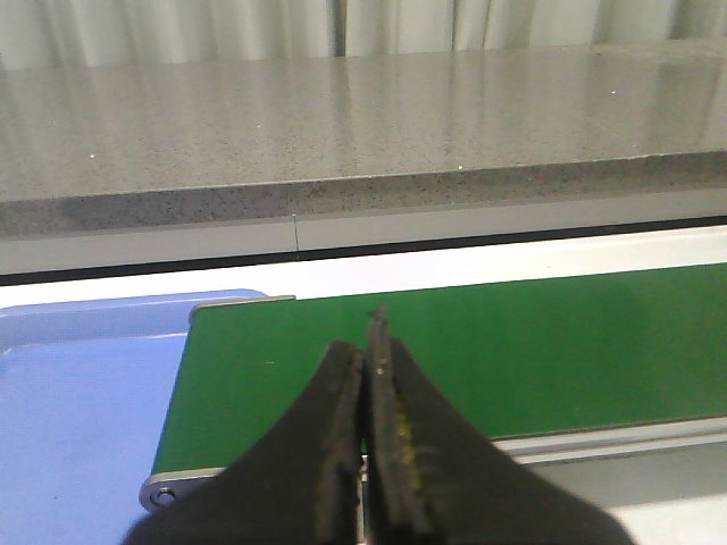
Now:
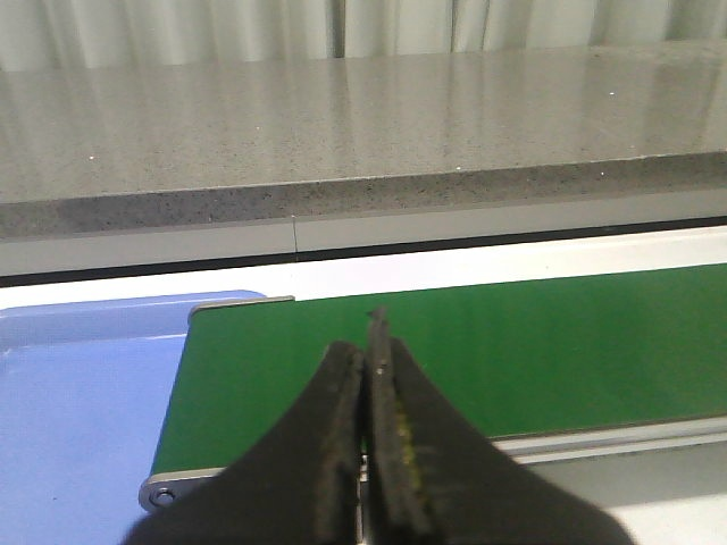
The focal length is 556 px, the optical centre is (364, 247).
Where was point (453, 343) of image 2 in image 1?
[454, 343]
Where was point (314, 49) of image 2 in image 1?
[315, 48]
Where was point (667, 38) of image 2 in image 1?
[669, 37]
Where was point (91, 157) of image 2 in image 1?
[91, 155]
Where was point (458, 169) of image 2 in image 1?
[460, 168]
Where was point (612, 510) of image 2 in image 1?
[613, 510]
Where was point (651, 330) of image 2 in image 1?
[653, 330]
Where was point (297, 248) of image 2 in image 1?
[298, 246]
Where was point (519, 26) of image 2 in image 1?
[521, 25]
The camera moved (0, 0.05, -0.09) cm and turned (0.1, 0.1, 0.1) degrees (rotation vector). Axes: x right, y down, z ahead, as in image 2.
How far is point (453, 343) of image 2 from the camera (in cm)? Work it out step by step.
Match in image 1: (454, 343)
Lens distortion: small
Without the rotation = (454, 343) rotated by (-0.1, -0.1, -0.1) degrees = (453, 344)
Parallax in y = 344 - 343 = 1 px, too small to triangulate
Depth by eye ≈ 38.3 cm
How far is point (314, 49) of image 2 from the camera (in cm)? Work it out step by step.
Match in image 1: (315, 48)
Lens distortion: small
Without the rotation = (315, 48) rotated by (-0.1, -0.1, -0.1) degrees = (314, 49)
Parallax in x = 314 - 314 = 0 px, too small to triangulate
Depth by eye ≈ 105.8 cm
